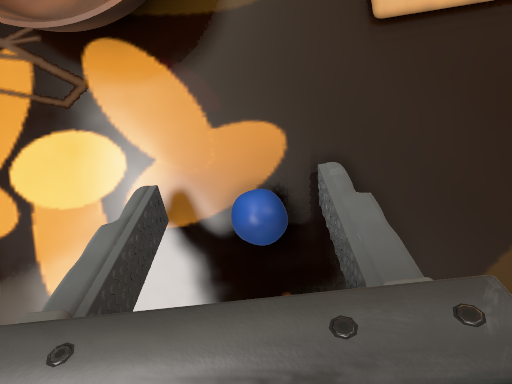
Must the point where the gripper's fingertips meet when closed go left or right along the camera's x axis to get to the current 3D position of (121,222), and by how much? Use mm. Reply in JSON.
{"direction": "left", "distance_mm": 42}

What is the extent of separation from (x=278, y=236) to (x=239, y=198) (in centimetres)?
2.4

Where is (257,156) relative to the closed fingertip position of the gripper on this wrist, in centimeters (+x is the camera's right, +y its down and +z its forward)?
(0.8, -1.8, 1.5)

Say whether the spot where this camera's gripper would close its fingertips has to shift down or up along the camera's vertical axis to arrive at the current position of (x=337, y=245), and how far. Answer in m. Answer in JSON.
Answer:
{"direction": "down", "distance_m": 0.017}

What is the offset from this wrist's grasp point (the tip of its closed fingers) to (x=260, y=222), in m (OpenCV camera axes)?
(0.009, 0.012, -0.011)

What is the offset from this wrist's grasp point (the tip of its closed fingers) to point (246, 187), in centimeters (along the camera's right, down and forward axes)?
(0.3, -0.3, 1.5)

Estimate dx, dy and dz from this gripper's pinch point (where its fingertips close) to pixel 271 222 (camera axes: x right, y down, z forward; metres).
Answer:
(0.014, 0.012, -0.010)

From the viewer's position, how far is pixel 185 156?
17.0cm

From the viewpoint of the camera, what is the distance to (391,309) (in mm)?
59

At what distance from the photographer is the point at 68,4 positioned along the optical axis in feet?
0.544

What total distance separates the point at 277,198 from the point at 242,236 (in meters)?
0.023

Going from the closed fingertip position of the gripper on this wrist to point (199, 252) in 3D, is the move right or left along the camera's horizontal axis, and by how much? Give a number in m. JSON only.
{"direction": "left", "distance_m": 0.021}

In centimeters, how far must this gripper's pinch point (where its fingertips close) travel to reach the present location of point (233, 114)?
4.3

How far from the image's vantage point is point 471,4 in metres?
0.161

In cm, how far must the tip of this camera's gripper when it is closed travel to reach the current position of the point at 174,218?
4.0

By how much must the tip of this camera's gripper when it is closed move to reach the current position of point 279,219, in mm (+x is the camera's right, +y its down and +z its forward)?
(17, 11, -8)

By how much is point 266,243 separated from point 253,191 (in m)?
0.024

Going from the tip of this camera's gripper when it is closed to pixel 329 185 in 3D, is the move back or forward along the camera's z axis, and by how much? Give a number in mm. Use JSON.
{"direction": "back", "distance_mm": 25}

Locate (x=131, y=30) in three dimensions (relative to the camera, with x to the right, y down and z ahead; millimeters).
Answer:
(-64, -83, 173)

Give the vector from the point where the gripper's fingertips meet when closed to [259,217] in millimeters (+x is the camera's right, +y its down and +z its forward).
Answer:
(9, 10, -11)
